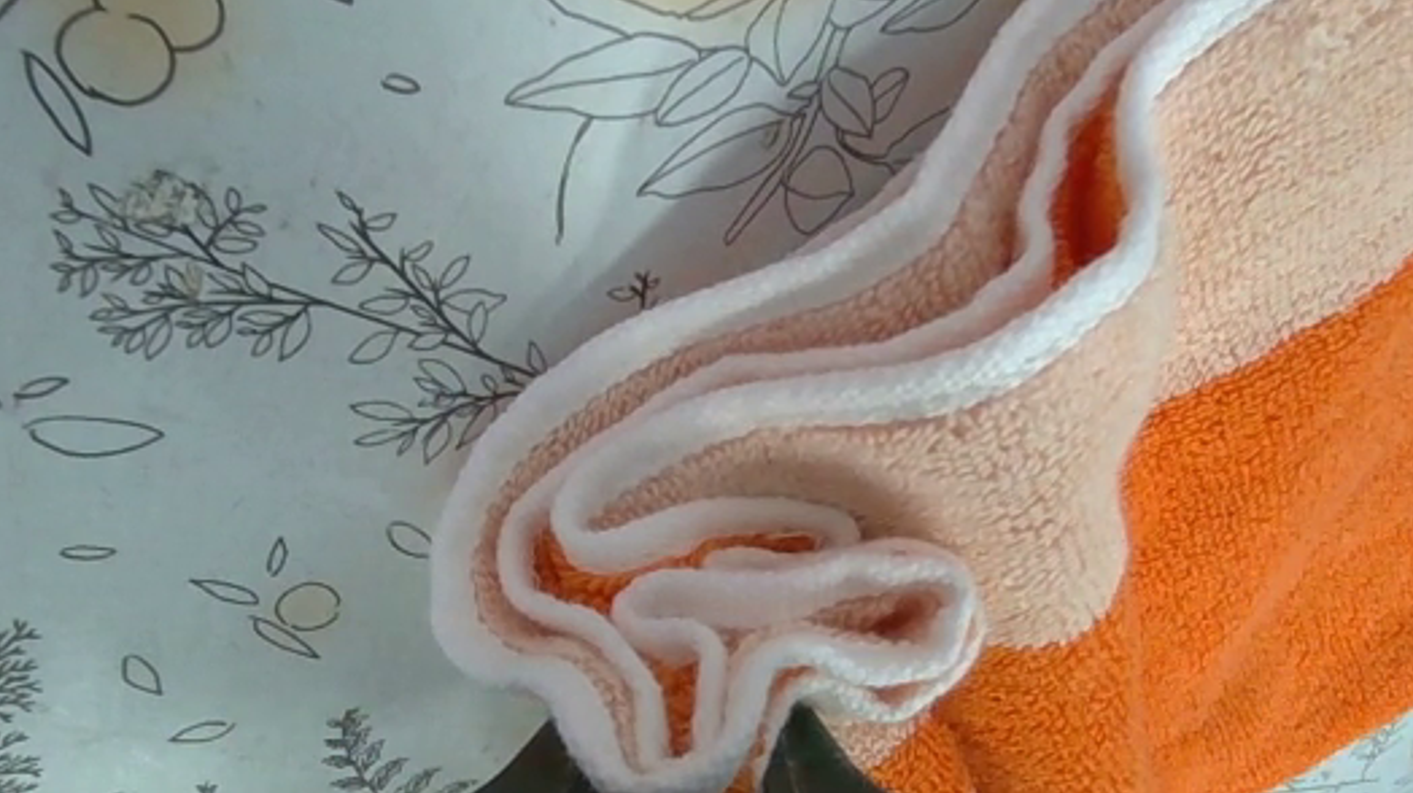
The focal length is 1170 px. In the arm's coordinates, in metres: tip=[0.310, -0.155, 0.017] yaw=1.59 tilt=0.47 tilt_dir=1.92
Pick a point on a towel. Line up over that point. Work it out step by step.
Towel: pixel (1333, 298)
Spot straight below the gripper: (640, 619)
Error right in the picture ≈ 0.088 m
Error up in the picture ≈ 0.040 m
Picture right, in the arm's axes = (cos(yaw), sin(yaw)) = (cos(1.59), sin(1.59)) = (-0.019, 1.000)
Picture up, in the arm's axes = (-sin(yaw), cos(yaw)) = (-1.000, -0.019)
Move = error right × picture right + error up × picture up = 0.088 × (-0.019, 1.000) + 0.040 × (-1.000, -0.019) = (-0.042, 0.087) m
Target = tip + move = (0.310, -0.155) + (-0.042, 0.087) = (0.268, -0.068) m
Length of the move = √((-0.042)² + 0.087²) = 0.097 m
Lined up before moving (within 0.02 m)? 0.097 ≥ 0.02, so no
